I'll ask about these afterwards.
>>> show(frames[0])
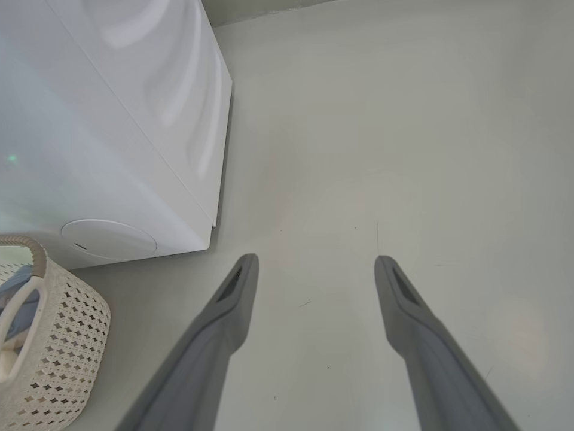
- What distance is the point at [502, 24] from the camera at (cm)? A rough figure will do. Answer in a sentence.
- The point at [502, 24] is at a depth of 56 cm.
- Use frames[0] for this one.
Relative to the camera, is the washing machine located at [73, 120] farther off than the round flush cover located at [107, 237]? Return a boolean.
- false
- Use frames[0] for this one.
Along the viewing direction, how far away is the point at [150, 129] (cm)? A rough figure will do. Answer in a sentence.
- The camera is separated from the point at [150, 129] by 31 cm.
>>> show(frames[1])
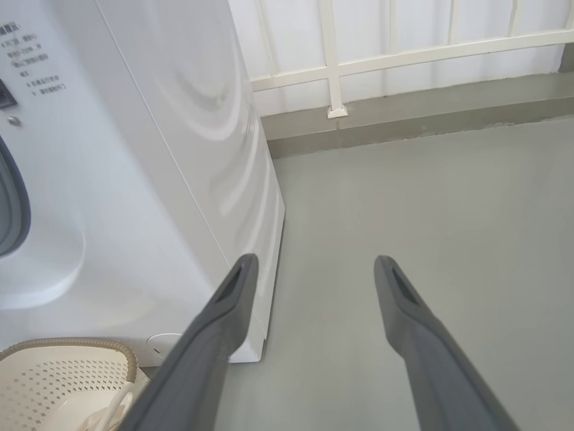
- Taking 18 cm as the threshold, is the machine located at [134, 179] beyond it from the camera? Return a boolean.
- true
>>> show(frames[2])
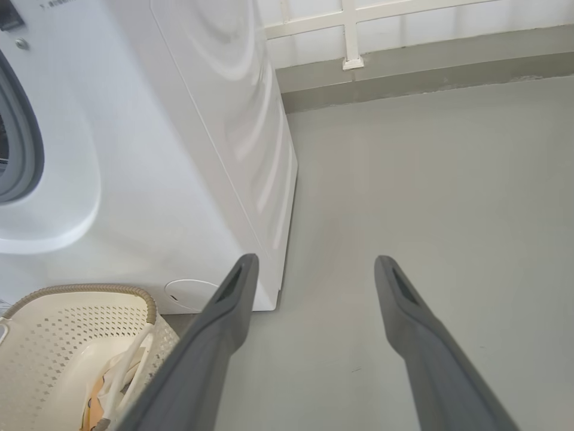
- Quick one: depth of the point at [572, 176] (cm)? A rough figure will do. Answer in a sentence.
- From the look of it, the point at [572, 176] is 51 cm from the camera.
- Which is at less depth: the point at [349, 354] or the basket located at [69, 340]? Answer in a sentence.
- Comparing the point at [349, 354] with the basket located at [69, 340], the nearer to the camera is the point at [349, 354].
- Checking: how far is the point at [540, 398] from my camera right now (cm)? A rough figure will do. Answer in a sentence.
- The depth of the point at [540, 398] is 30 cm.
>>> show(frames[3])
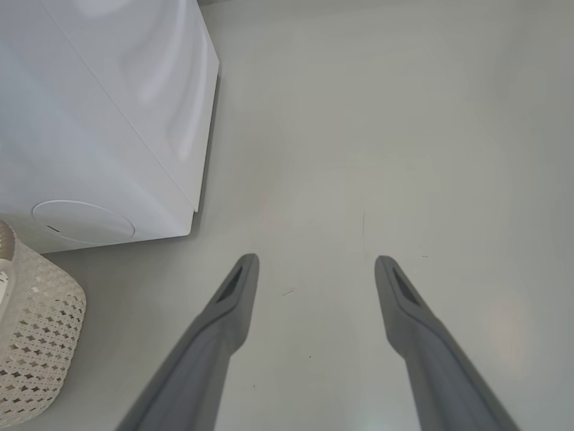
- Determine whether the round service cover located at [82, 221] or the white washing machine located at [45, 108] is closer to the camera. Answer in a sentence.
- The round service cover located at [82, 221] and the white washing machine located at [45, 108] differ in depth, and the closer of them is the white washing machine.
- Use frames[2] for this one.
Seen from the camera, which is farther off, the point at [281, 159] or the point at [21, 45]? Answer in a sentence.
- Checking the point at [281, 159] against the point at [21, 45], the farther from the camera turns out to be the point at [281, 159].
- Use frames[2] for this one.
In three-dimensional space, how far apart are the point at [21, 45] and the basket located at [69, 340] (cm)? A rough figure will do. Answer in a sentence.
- The 3D distance between the point at [21, 45] and the basket located at [69, 340] comes to 50 cm.
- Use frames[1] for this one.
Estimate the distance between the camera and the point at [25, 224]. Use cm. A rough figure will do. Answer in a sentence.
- The point at [25, 224] sits 33 cm from the camera.
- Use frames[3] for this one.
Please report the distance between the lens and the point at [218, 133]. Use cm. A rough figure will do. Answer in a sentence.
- The point at [218, 133] appears at a camera distance of 52 cm.
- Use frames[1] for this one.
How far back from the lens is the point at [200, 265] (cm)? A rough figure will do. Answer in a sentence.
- The camera depth at the point at [200, 265] is 33 cm.
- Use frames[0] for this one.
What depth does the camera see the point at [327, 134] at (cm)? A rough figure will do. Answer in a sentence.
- The point at [327, 134] lies at roughly 49 cm from the camera.
